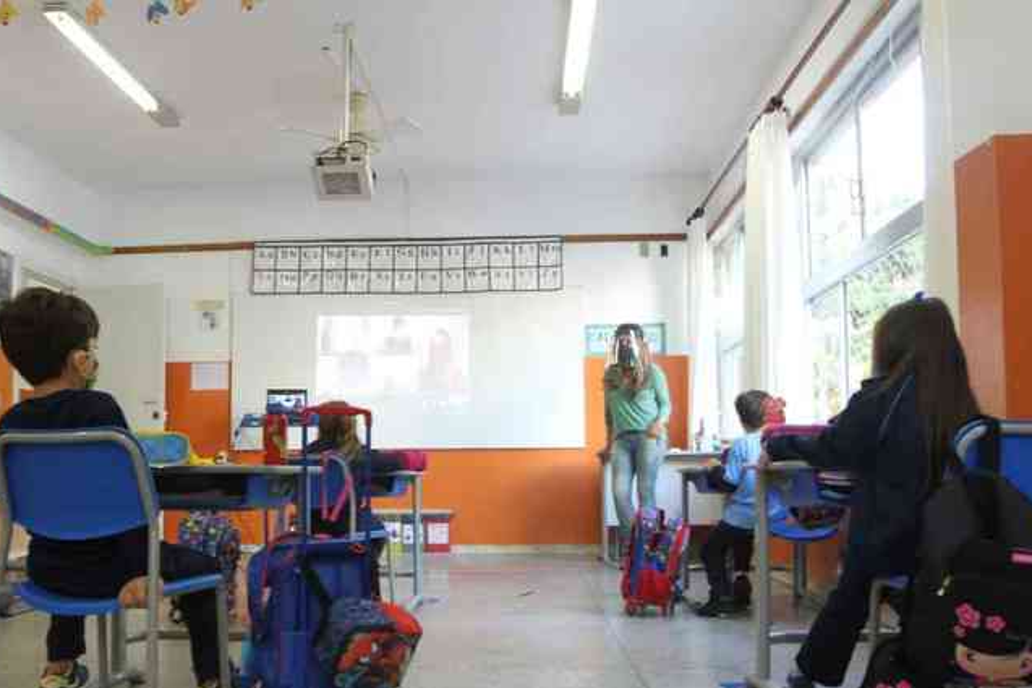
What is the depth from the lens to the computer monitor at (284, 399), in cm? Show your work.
Opposite edges: (265, 400), (307, 400)
Real span across the view ≈ 35.8 cm
Apparent span = 307 - 265 = 42 px
Focal length ≈ 790 px
Distance from the camera = focal length × real span / apparent span = 790 × 35.8 / 42 = 673.4 cm
